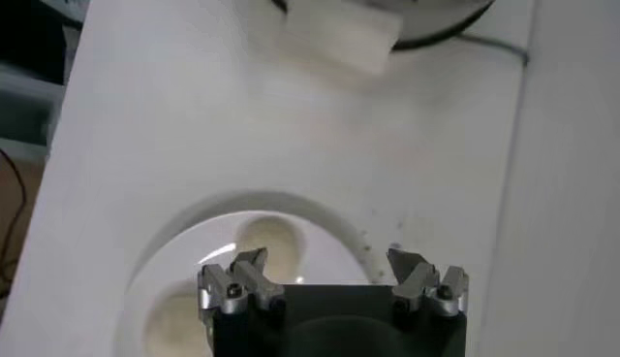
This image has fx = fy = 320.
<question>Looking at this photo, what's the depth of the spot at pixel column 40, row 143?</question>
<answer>approx. 823 millimeters</answer>
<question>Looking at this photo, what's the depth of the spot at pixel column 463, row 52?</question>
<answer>approx. 443 millimeters</answer>
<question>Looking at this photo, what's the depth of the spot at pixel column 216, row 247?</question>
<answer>approx. 379 millimeters</answer>
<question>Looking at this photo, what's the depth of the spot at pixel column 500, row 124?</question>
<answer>approx. 448 millimeters</answer>
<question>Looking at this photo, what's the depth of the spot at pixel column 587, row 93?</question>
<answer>approx. 387 millimeters</answer>
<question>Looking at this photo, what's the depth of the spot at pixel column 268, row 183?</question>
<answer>approx. 396 millimeters</answer>
